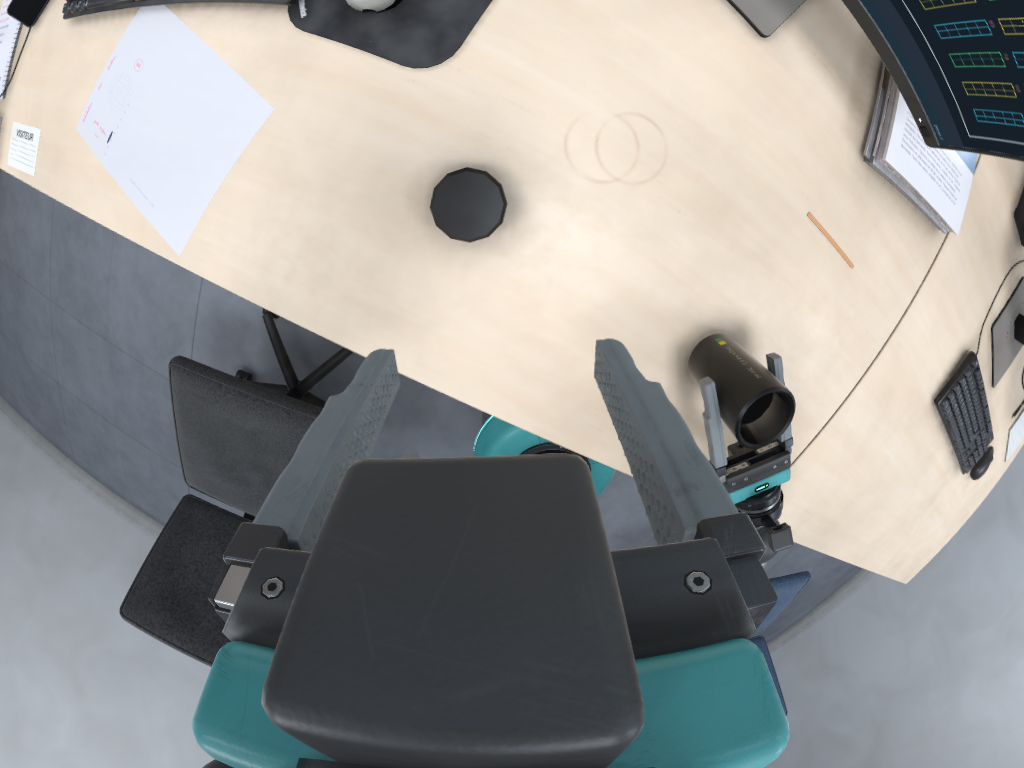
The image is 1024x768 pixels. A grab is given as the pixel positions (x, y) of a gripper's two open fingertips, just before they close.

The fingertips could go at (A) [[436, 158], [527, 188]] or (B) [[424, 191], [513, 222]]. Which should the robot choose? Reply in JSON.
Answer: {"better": "B", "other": "slips"}

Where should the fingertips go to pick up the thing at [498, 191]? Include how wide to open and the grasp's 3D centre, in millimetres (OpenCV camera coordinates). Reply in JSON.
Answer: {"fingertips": [[436, 170], [503, 236]], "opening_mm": 88, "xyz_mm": [-38, -166, 358]}

